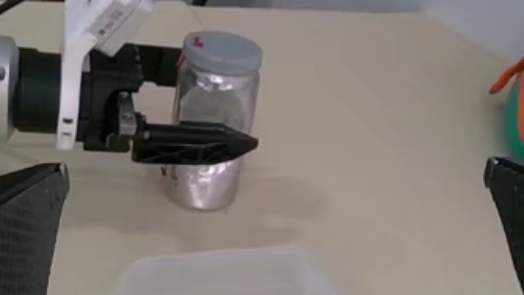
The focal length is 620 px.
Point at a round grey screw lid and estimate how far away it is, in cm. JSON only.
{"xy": [221, 52], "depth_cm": 36.9}
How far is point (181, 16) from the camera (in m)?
0.72
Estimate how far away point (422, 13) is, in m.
0.93
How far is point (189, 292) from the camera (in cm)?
31.5
